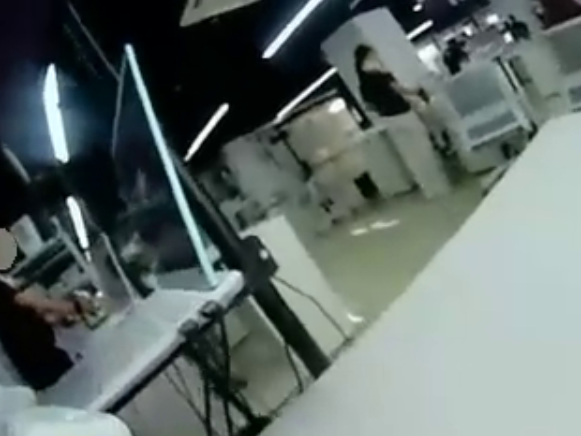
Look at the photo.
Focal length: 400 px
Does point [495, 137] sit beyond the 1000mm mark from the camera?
yes

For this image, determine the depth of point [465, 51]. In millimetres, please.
2578mm

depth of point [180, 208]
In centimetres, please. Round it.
33cm

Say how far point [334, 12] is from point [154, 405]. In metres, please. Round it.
5.46m

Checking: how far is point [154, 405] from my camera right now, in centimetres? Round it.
147cm

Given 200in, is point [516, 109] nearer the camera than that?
yes

